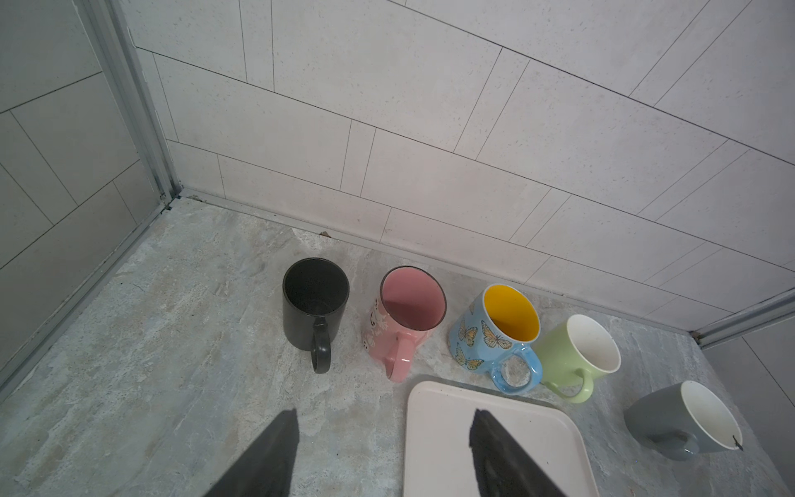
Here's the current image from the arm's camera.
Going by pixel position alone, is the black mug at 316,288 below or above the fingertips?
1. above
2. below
1

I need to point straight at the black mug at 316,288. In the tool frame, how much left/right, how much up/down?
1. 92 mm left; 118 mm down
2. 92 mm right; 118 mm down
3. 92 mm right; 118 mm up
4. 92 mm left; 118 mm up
1

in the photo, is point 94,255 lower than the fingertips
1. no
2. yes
1

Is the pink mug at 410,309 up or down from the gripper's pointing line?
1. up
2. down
2

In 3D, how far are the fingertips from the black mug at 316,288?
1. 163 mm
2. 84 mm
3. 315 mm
3

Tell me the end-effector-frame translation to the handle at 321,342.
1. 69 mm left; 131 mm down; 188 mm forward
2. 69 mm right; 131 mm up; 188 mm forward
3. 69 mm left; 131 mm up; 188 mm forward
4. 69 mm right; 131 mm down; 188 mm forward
1

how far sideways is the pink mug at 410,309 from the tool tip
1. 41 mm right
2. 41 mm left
1

